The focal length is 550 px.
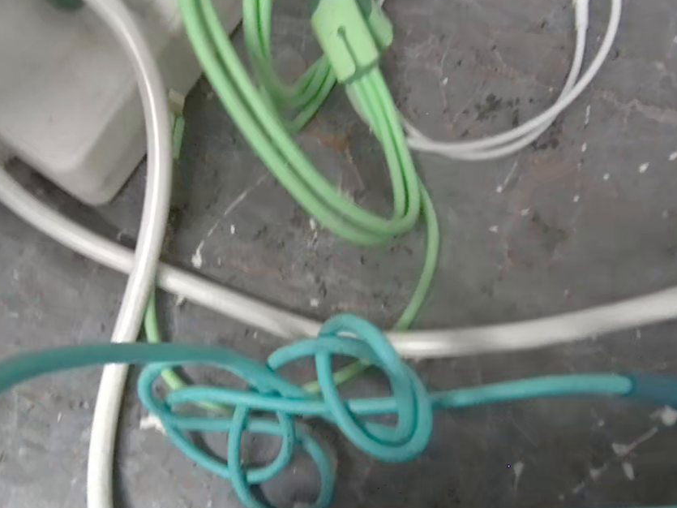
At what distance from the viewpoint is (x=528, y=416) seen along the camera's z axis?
0.540ft

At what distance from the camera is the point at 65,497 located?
0.527 feet

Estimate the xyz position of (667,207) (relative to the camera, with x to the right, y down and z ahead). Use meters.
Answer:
(0.107, -0.013, 0.184)

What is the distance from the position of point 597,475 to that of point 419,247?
84 mm

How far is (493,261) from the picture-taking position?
18.0 centimetres

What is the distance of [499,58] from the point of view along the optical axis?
0.202m

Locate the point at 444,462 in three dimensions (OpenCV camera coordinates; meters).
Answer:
(0.032, 0.060, 0.161)

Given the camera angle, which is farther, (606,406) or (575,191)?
(575,191)

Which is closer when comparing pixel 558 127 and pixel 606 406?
pixel 606 406

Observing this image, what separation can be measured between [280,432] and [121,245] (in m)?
0.081

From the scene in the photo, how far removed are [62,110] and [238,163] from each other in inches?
2.21

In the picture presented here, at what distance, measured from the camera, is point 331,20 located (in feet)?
0.562

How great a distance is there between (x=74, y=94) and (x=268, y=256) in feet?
0.243

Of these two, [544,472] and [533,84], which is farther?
[533,84]

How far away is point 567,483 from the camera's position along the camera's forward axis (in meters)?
0.159

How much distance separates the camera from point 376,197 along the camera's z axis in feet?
0.615

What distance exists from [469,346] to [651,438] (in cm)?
6.0

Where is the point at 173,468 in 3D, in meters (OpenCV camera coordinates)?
(-0.052, 0.063, 0.163)

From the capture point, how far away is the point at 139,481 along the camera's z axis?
0.531 ft

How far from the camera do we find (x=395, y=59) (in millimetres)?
203

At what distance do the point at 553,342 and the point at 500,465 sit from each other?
0.038 metres
